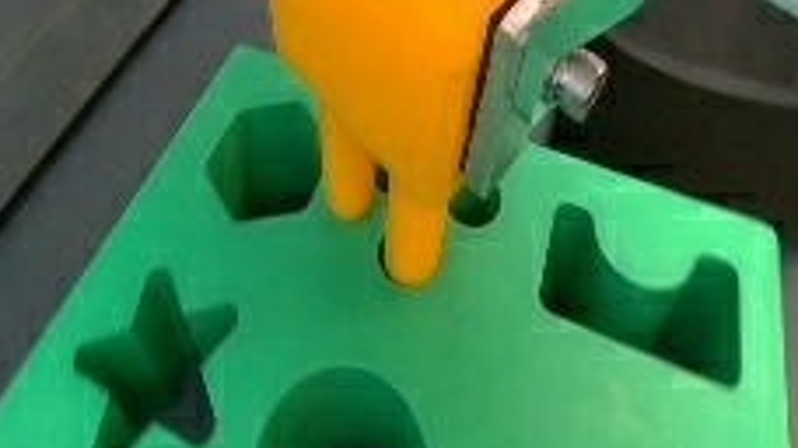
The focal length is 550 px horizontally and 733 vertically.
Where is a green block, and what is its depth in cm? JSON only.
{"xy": [586, 397], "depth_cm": 16.8}
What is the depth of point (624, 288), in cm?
19.1
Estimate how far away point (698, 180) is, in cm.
24.7
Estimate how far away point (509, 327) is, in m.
0.181
